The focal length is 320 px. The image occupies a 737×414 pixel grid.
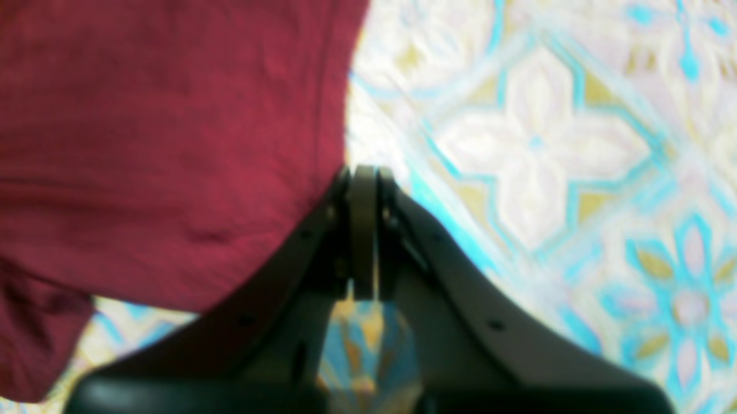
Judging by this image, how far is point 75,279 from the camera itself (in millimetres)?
159

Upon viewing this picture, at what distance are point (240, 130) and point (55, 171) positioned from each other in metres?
0.113

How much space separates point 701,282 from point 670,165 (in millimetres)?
47

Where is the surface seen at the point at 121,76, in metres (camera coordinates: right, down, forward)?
(-0.144, -0.077, 0.182)

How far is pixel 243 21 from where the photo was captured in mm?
176

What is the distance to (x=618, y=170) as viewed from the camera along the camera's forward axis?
0.130m

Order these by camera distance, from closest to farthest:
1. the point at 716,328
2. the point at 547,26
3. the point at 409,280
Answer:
the point at 409,280, the point at 716,328, the point at 547,26

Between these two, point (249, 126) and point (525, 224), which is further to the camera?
point (249, 126)

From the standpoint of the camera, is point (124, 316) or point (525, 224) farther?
point (124, 316)

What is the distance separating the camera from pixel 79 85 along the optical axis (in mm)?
186

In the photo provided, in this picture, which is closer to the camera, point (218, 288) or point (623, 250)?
point (623, 250)

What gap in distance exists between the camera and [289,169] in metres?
0.157

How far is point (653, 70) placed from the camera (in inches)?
5.23

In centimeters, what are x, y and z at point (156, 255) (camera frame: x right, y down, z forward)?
(-11.0, 2.4, 16.3)

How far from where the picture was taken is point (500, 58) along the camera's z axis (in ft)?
0.479

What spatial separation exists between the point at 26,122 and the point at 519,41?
27.9 cm

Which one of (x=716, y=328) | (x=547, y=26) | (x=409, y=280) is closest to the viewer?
(x=409, y=280)

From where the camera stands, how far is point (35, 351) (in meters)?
0.156

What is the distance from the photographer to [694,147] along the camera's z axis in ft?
0.414

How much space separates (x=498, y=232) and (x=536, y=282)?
2.5 cm

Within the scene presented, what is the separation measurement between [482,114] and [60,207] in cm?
22.9

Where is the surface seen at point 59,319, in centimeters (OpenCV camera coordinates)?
(-15.6, 5.6, 15.7)
